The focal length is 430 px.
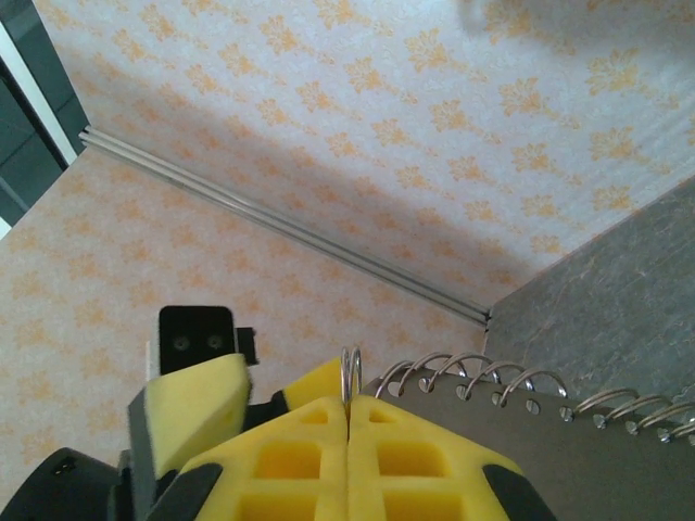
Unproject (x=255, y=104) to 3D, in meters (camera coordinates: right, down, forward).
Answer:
(-0.154, -0.244, 0.677)

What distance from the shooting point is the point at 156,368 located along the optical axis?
21.1cm

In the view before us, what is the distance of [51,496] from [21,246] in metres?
0.754

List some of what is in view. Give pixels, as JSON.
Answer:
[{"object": "keyring", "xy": [351, 368]}]

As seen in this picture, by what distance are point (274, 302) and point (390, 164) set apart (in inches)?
14.78

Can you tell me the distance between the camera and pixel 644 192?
542 millimetres

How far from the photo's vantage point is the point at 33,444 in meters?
0.679

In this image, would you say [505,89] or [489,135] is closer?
[505,89]

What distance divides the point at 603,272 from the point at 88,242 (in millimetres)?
903

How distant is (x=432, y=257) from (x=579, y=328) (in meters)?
0.331

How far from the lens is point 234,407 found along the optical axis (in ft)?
0.455

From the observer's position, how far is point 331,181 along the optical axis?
769 mm

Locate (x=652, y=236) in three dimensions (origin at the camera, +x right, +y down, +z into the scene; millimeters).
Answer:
(368, -26, 515)

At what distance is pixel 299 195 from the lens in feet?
2.766

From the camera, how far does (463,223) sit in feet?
2.403

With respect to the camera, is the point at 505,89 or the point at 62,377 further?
the point at 62,377

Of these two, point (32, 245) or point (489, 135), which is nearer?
point (489, 135)

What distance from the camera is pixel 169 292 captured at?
0.827 meters
